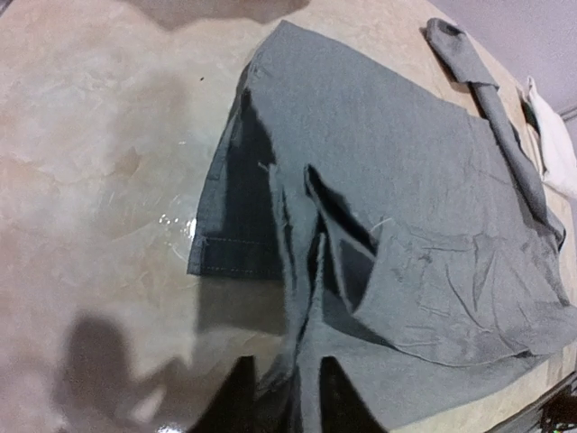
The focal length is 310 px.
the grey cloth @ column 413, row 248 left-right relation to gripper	right
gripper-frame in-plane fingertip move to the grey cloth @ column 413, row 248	0.111 metres to the right; 0.049 metres down
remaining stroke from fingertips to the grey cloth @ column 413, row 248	0.154 metres
